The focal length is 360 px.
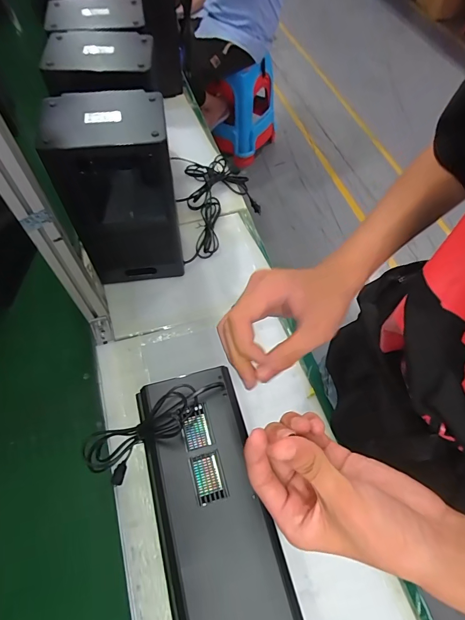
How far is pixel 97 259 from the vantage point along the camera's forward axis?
2.509 feet

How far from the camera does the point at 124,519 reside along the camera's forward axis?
61.6cm

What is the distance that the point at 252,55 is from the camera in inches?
68.46

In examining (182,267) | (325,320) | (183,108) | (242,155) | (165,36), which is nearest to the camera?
(325,320)

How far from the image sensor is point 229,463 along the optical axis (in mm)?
487

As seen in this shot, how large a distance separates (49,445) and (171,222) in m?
0.499

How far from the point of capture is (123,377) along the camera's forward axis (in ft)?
2.353

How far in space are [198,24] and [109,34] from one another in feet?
3.856

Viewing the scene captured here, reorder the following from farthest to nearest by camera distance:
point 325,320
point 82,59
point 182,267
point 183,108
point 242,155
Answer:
point 242,155, point 183,108, point 182,267, point 82,59, point 325,320

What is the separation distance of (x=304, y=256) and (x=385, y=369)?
4.822 ft

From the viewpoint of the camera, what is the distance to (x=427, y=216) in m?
0.377

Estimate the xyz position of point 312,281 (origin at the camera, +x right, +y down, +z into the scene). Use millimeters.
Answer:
(68, -25, 312)

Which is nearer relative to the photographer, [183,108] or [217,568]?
[217,568]

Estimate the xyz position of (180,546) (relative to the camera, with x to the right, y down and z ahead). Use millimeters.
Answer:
(-62, 282, 434)

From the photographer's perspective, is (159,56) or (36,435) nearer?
(36,435)

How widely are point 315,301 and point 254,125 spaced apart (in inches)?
81.17

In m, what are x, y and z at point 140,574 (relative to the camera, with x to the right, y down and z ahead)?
(-0.144, 0.413, 0.569)

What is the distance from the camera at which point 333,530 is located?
23.5 centimetres

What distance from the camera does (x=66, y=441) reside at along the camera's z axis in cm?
72.8

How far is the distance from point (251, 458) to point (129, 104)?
58.7 centimetres

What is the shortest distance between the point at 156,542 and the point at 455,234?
1.993 ft

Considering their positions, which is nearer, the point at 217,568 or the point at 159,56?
the point at 217,568

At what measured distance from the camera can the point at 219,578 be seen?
16.65 inches
